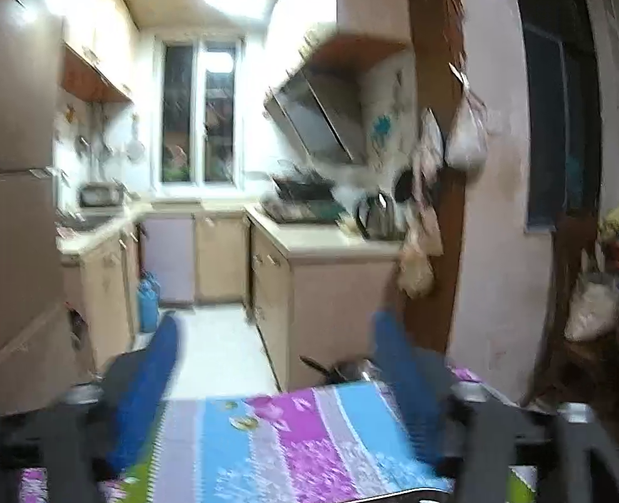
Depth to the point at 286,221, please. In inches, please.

80.1 in

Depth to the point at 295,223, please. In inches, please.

79.9 in

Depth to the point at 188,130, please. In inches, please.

122.0 in

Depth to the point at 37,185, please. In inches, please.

29.1 in

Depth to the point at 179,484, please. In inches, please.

15.7 in

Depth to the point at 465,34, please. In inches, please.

46.2 in

